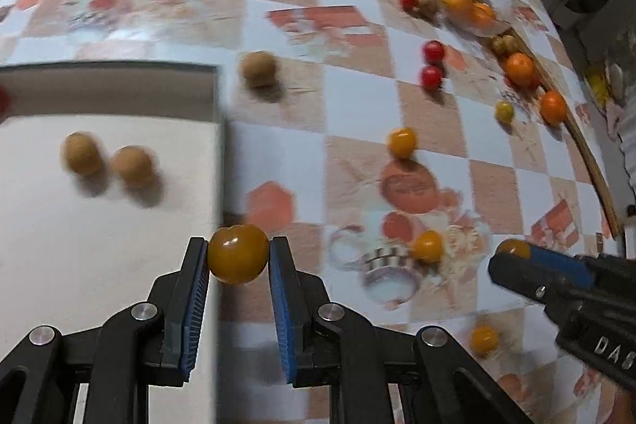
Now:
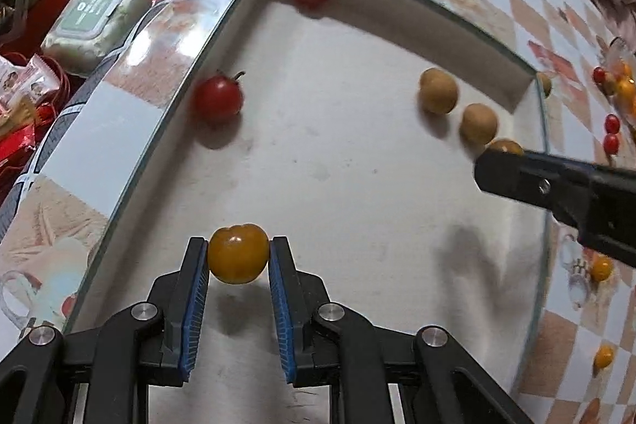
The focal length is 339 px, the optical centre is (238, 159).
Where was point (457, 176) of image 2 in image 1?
[121, 227]
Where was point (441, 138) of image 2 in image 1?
[98, 195]
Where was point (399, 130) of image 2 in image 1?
[57, 205]
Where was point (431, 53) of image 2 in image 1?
[108, 104]
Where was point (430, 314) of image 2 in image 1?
hidden
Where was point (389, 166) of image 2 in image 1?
[48, 242]
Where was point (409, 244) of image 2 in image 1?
[75, 305]
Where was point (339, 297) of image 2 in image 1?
hidden
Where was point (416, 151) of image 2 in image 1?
[73, 219]
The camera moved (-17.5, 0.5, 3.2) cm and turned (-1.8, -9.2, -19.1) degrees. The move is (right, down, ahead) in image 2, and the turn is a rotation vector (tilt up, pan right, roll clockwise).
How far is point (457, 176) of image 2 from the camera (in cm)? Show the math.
Match in image 1: (121, 227)
Lens distortion: too large to triangulate
Depth by eye ~ 16.9 cm
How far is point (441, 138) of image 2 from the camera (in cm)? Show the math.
Match in image 1: (98, 195)
Lens distortion: too large to triangulate
Depth by eye ~ 17.7 cm
